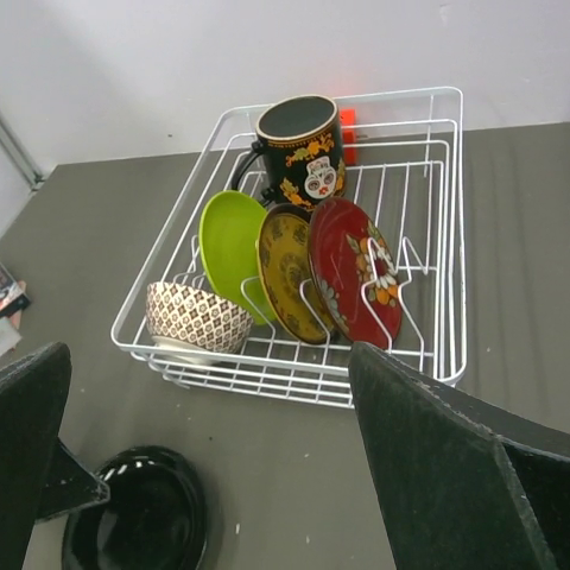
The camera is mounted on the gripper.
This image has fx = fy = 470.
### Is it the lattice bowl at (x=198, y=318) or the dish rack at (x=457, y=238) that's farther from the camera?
The dish rack

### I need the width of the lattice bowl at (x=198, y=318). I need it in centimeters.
9.9 cm

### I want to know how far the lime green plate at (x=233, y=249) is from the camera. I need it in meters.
0.496 m

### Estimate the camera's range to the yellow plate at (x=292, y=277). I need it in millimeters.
491 mm

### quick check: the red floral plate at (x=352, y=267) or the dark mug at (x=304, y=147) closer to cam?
The red floral plate

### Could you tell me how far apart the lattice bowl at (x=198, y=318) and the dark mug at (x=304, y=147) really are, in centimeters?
25.9 cm

